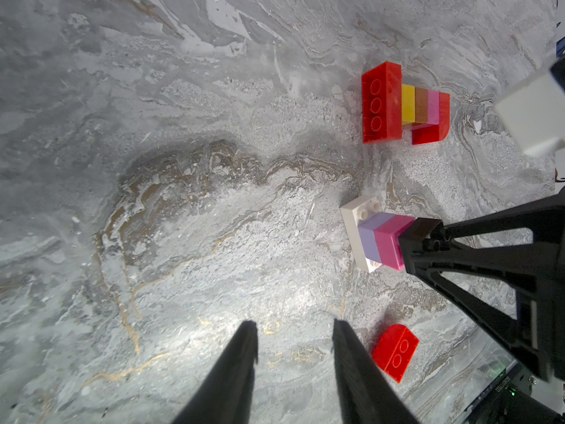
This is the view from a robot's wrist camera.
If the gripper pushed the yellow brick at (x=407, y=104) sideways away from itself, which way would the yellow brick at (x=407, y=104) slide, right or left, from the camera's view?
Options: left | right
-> right
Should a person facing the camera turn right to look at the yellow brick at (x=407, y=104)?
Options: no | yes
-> no
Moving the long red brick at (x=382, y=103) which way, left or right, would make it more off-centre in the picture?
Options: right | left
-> right
